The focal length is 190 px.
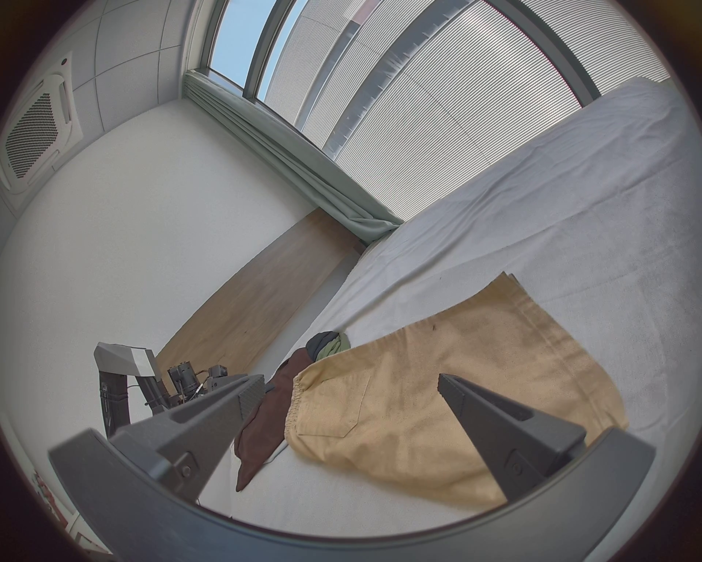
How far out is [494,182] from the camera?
49.3cm

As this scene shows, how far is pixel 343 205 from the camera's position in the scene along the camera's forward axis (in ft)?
3.88

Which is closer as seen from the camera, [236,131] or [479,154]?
[479,154]

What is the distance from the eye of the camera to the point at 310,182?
1.15 m

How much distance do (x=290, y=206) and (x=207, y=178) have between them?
63.5 centimetres

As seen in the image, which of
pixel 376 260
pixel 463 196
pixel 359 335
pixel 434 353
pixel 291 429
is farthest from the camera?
pixel 376 260

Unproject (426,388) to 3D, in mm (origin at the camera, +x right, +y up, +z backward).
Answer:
(96, -134, -210)

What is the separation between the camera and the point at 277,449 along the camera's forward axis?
329 mm

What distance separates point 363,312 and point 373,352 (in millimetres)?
247

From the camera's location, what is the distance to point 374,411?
0.752 ft

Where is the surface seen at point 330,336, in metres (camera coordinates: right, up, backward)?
(-0.058, -0.162, -0.547)

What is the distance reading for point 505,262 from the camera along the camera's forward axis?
0.26 m

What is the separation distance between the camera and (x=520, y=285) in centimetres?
20.9

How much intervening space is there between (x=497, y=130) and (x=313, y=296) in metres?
1.31

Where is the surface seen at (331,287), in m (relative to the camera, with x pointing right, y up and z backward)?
(-0.123, -0.040, -1.197)

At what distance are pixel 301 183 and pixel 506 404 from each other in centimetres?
138.6

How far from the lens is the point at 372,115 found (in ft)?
2.69

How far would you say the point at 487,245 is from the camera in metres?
0.33

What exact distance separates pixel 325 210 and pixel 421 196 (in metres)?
0.63

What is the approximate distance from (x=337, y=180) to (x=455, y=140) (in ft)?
2.33

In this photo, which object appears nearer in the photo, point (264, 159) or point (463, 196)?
point (463, 196)

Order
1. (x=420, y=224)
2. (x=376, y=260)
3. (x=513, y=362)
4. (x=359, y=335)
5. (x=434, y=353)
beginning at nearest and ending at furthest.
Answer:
(x=513, y=362) → (x=434, y=353) → (x=359, y=335) → (x=420, y=224) → (x=376, y=260)

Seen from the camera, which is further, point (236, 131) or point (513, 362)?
point (236, 131)
